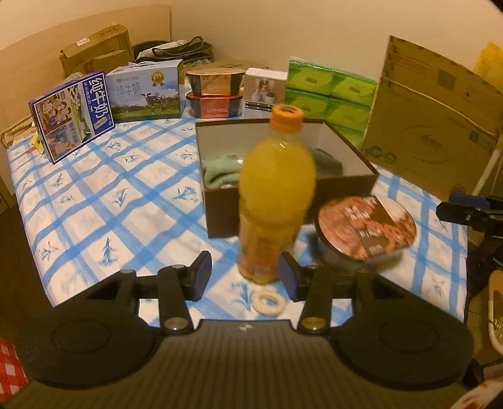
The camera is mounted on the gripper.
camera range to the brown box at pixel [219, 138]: 56 cm
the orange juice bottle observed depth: 23 cm
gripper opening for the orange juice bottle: 9 cm
